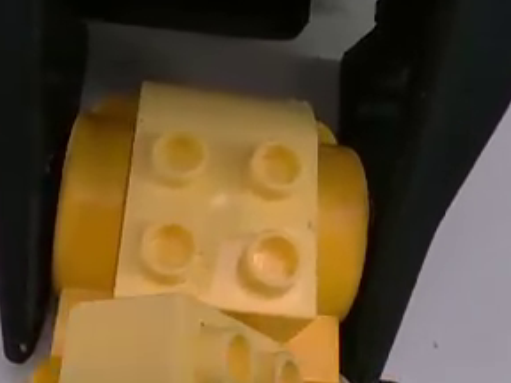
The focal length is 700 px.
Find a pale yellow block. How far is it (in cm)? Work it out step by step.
Location: (219, 217)
Edges: (128, 190), (316, 213)
Apparent size = √((316 − 128)² + (213 − 190)²) = 189 px
Actual size ≈ 3.2 cm
Distance from the camera = focal length × actual size / apparent size = 700 × 3.2 / 189 = 11.9 cm
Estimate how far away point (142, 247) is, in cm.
10.8
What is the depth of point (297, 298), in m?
0.110
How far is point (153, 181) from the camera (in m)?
0.115
